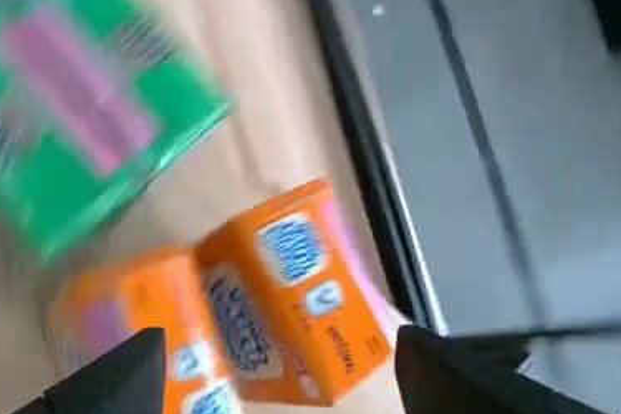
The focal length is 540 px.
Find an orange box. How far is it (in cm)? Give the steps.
Pixel: (287, 285)
Edges: (260, 205), (328, 404)
Size in pixels = sqrt((328 - 260)^2 + (404 - 205)^2) = 210 px
Actual size: about 7.2 cm
Depth = focal length * actual size / size in pixels = 540 * 7.2 / 210 = 18.5 cm
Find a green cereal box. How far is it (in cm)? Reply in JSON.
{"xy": [52, 100], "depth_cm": 15.9}
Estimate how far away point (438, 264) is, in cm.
163.8
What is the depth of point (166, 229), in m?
0.300
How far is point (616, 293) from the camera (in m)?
2.004
